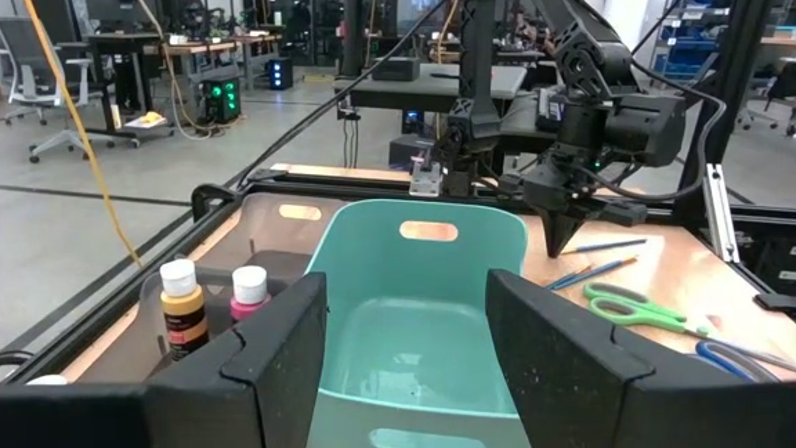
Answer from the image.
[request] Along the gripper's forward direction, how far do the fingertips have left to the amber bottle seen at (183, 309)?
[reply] 0.227 meters
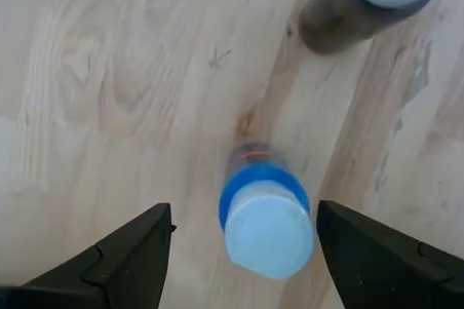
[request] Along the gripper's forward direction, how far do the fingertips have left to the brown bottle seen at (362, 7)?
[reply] 0.020 meters
